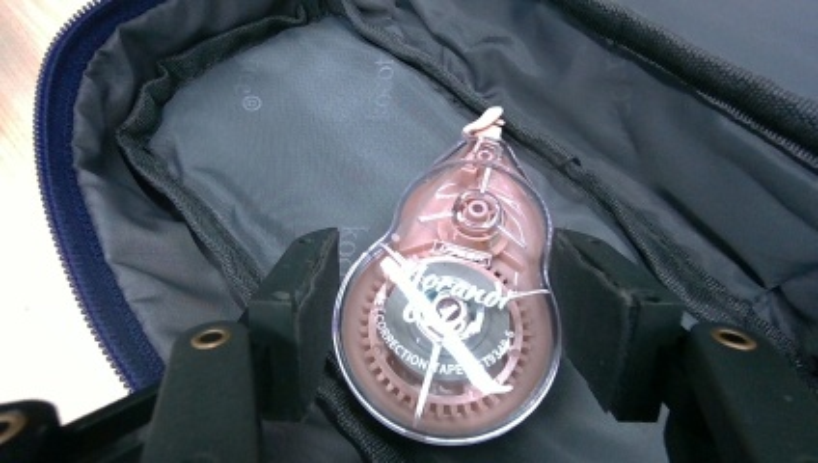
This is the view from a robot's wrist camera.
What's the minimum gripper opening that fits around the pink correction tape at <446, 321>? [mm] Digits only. 42
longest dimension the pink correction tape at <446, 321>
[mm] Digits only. 59
